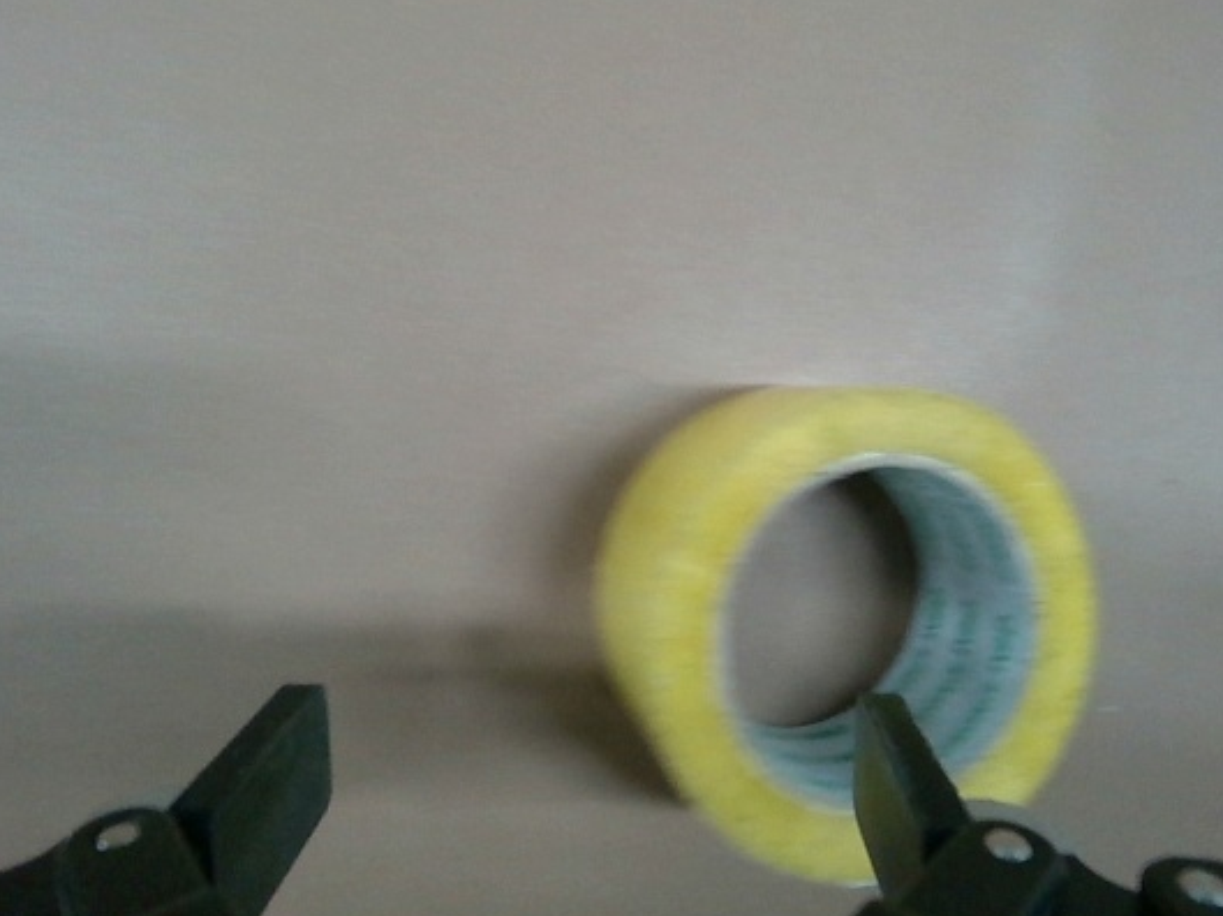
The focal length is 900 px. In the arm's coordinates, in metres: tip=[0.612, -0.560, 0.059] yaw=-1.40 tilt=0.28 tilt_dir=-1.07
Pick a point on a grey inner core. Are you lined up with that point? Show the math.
Grey inner core: at (972, 637)
Spot straight below the gripper: (545, 653)
Gap right in the picture ≈ 0.103 m
Gap up in the picture ≈ 0.002 m
Picture right, in the arm's axes = (cos(yaw), sin(yaw)) = (cos(-1.40), sin(-1.40)) = (0.170, -0.985)
Picture up, in the arm's axes = (-sin(yaw), cos(yaw)) = (0.985, 0.170)
Move = gap right × picture right + gap up × picture up = 0.103 × (0.170, -0.985) + 0.002 × (0.985, 0.170) = (0.019, -0.101) m
Target = tip + move = (0.612, -0.560) + (0.019, -0.101) = (0.631, -0.661) m
Distance to move = √(0.019² + (-0.101)²) = 0.103 m
Lined up (within 0.02 m)? 0.103 ≥ 0.02, so no
